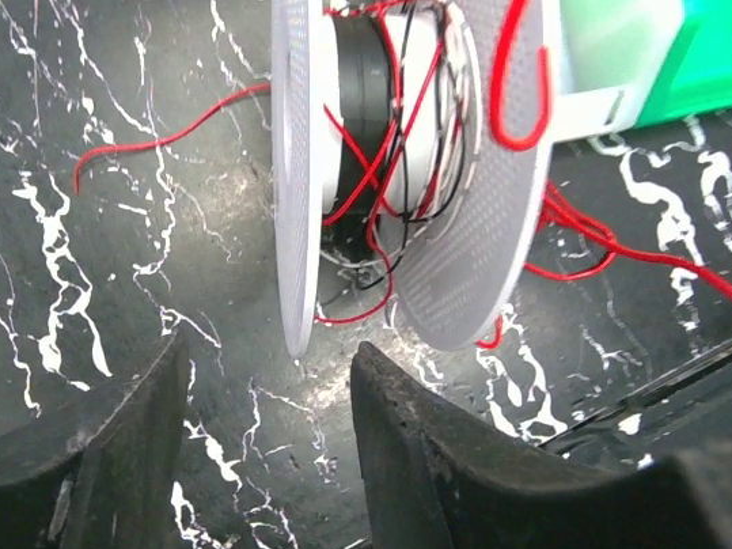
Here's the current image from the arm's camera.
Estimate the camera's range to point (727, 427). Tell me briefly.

Roughly 0.403 m.

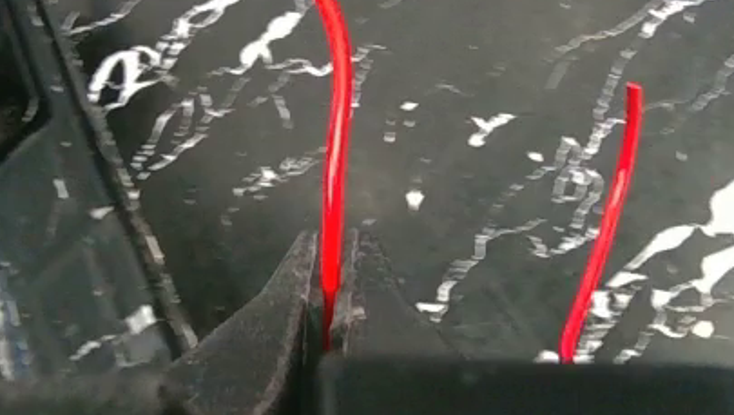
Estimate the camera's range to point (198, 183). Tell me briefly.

Roughly 0.309 m.

